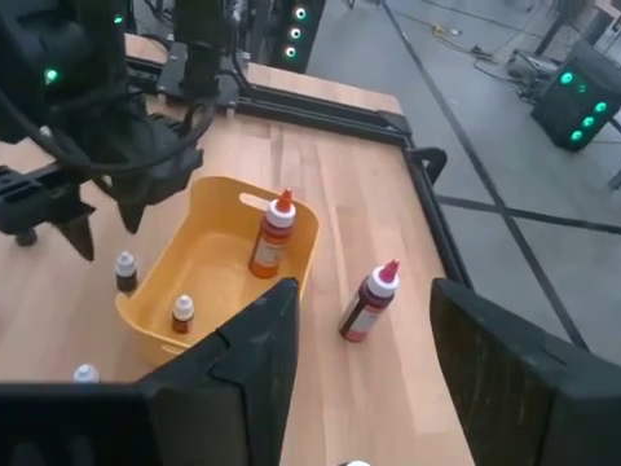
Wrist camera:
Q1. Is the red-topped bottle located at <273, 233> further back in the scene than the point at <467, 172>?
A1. no

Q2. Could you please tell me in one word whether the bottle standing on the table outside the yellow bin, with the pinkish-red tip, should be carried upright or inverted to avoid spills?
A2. Upright.

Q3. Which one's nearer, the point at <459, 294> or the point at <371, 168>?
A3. point at <459, 294>

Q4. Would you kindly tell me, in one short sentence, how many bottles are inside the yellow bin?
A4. There are two bottles inside the yellow bin.

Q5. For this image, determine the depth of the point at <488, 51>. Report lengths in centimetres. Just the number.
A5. 422

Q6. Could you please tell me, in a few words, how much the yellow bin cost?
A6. Sorry, the photo can't show that.

